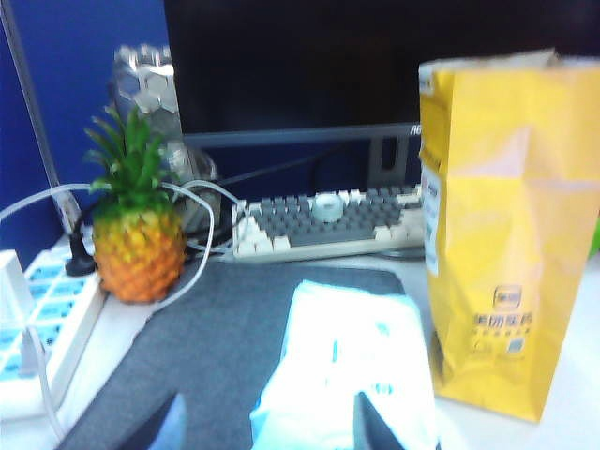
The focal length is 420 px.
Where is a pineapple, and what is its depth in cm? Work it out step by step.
Pixel: (138, 234)
Edge pixels: (130, 114), (143, 302)
Size in pixels = sqrt((143 - 130)^2 + (302 - 114)^2) = 188 px
Actual size: about 21.3 cm
Distance = focal length * actual size / size in pixels = 420 * 21.3 / 188 = 47.6 cm
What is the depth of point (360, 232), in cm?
59.9
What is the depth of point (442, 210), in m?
0.320
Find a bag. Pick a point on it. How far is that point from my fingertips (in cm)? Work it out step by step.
Where the fingertips would meet: at (266, 396), depth: about 9.5 cm
Bag: at (511, 124), depth: about 27.6 cm
Forward = object depth - fingertip depth = 27.6 - 9.5 = 18.1 cm
Right of the fingertips: about 14.1 cm
Down from the fingertips: about -10.4 cm
Straight-line distance = sqrt(forward^2 + right^2 + down^2) = sqrt(18.1^2 + 14.1^2 + (-10.4)^2) = 25.2 cm
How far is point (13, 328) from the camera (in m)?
0.420
